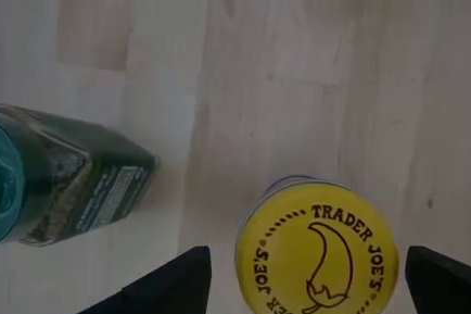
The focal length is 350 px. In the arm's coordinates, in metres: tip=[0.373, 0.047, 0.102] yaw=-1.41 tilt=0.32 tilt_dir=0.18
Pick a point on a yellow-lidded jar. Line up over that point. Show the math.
Yellow-lidded jar: pixel (318, 261)
Where the gripper would land: (309, 255)
Error right in the picture ≈ 0.002 m
Error up in the picture ≈ 0.001 m
Picture right, in the arm's axes = (cos(yaw), sin(yaw)) = (cos(-1.41), sin(-1.41)) = (0.160, -0.987)
Picture up, in the arm's axes = (-sin(yaw), cos(yaw)) = (0.987, 0.160)
Move = error right · picture right + error up · picture up = 0.002 · (0.160, -0.987) + 0.001 · (0.987, 0.160) = (0.001, -0.002) m
Target = tip + move = (0.373, 0.047) + (0.001, -0.002) = (0.374, 0.045) m
Length of the move = √(0.001² + (-0.002)²) = 0.002 m
Already lined up (within 0.02 m)? 0.002 < 0.02, so yes
